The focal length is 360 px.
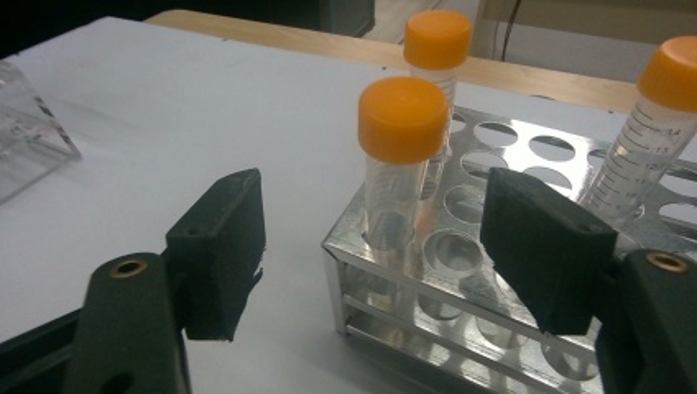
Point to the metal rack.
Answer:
(495, 322)

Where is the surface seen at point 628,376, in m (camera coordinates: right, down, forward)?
(0.047, 0.030, 0.060)

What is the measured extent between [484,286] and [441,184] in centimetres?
4.4

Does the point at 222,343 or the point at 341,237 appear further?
the point at 222,343

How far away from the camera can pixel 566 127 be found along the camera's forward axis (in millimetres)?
280

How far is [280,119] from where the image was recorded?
30.1 centimetres

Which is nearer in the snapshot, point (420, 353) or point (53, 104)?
point (420, 353)

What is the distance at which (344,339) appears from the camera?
171 millimetres

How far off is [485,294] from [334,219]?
12.9 cm

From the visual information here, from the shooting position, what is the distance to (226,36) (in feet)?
1.54

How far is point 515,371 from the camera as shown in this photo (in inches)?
4.76

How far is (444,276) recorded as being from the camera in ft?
0.36

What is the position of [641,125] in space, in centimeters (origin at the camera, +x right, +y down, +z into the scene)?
(8.4, -2.0, 10.2)

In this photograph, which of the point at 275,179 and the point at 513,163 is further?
the point at 275,179

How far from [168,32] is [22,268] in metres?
0.34

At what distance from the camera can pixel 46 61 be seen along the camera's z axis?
15.32 inches

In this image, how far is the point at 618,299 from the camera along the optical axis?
63mm

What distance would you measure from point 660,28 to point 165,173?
1.49 m
